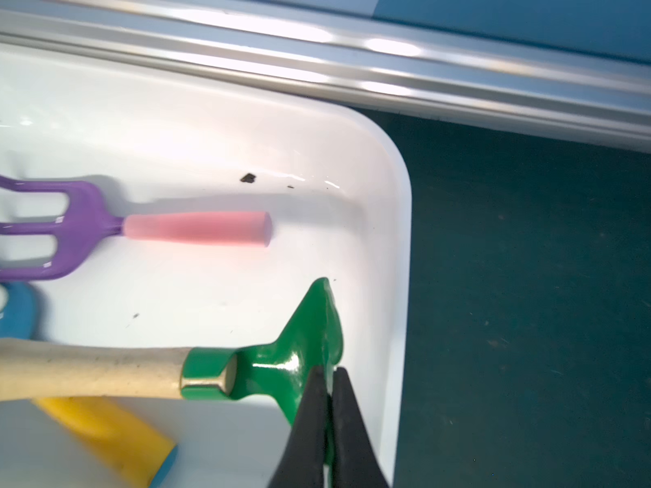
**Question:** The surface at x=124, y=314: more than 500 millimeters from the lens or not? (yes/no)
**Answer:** no

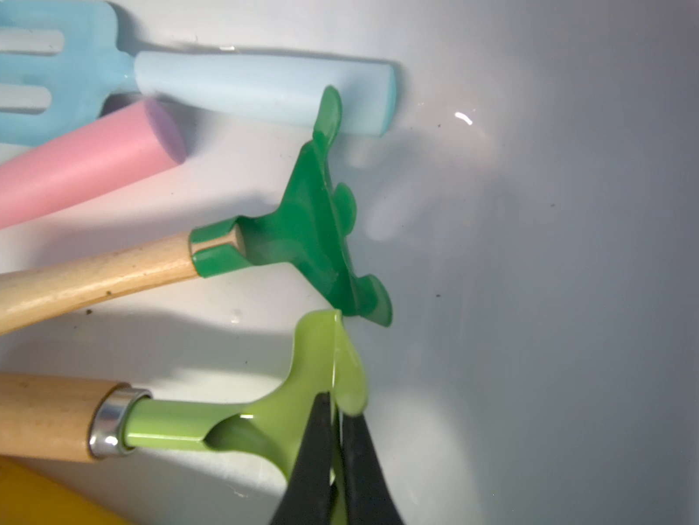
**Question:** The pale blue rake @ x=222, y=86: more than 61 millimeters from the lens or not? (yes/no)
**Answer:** yes

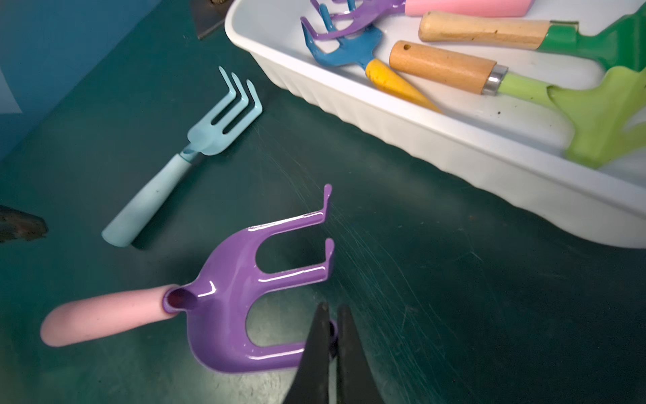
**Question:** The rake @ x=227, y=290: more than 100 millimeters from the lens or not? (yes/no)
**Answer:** yes

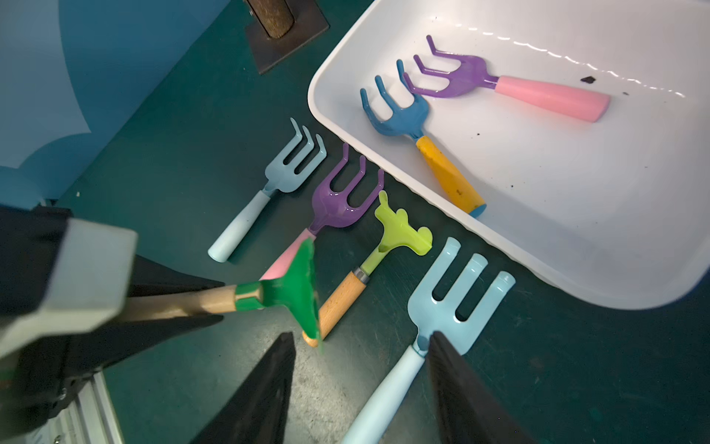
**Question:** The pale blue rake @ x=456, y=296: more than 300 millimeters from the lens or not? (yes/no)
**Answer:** no

